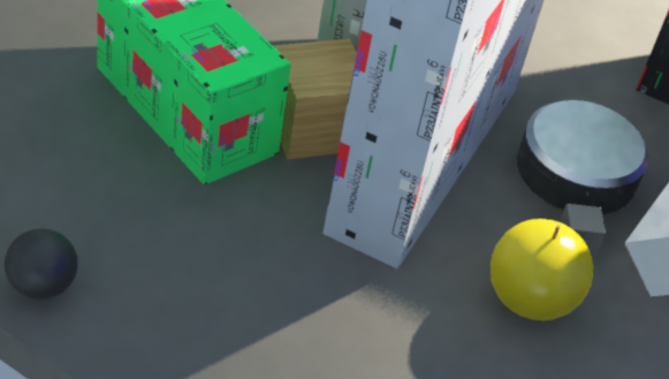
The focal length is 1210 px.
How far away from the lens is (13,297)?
2.278 feet

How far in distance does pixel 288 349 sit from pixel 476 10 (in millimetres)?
219

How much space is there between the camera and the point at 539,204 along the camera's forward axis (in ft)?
2.648

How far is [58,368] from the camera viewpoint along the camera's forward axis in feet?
2.182

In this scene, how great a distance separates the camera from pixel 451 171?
0.779 metres

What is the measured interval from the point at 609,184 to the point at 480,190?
0.281 ft

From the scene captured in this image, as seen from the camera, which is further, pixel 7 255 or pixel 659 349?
pixel 659 349

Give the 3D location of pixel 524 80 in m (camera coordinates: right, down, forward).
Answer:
(0.141, -0.082, 0.899)

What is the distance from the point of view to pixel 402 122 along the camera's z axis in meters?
0.673

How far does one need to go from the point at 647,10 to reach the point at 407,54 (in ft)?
1.357

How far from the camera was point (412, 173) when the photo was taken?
0.693 metres

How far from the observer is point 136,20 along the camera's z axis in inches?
30.17

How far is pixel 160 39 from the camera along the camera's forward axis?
0.750 m

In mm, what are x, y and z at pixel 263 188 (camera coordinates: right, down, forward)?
(-46, -1, 782)

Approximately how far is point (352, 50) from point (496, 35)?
0.123 metres
